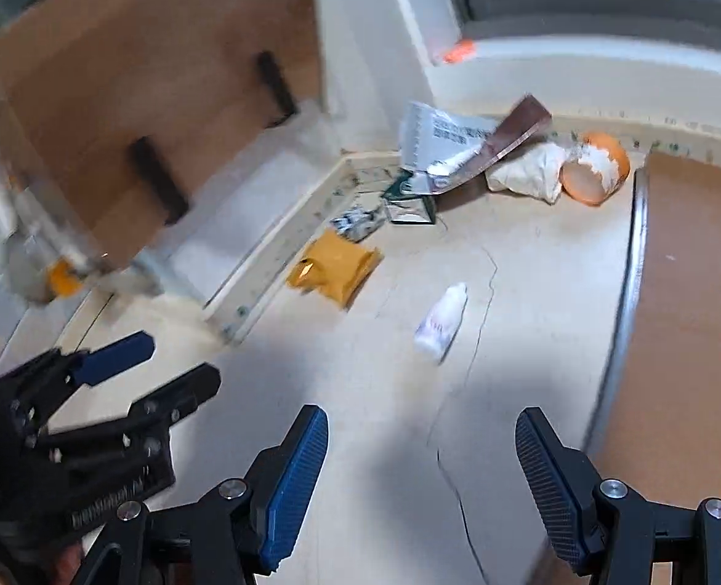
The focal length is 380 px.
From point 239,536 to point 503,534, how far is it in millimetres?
174

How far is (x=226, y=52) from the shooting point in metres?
0.30

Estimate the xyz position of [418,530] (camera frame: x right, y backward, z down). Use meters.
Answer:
(0.032, -0.198, 0.144)

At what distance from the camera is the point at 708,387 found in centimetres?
15.0

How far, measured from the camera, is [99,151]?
23.9 cm

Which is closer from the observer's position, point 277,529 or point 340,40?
point 277,529

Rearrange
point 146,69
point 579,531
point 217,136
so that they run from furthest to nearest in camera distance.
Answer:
point 217,136
point 146,69
point 579,531

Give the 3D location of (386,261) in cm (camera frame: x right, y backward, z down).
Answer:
(2.5, -36.2, -2.9)

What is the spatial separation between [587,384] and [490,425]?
0.07 meters

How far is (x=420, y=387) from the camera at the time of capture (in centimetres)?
26.2

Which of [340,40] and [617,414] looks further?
[340,40]

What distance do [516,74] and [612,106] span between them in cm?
12.0

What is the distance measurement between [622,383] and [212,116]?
40.0 cm

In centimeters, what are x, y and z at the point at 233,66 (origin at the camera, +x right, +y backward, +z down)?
(-13.0, -31.2, -22.1)

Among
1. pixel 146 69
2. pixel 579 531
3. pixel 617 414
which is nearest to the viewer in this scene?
pixel 579 531

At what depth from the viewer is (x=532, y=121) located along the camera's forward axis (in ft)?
1.02

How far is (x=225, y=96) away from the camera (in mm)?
324

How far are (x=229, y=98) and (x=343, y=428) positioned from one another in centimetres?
32.1

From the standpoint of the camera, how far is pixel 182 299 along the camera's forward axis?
401 millimetres

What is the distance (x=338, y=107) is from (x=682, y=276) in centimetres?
39.9

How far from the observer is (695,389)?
15.4 cm

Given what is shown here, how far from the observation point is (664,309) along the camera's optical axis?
19.3 cm

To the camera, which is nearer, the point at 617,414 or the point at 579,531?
the point at 579,531
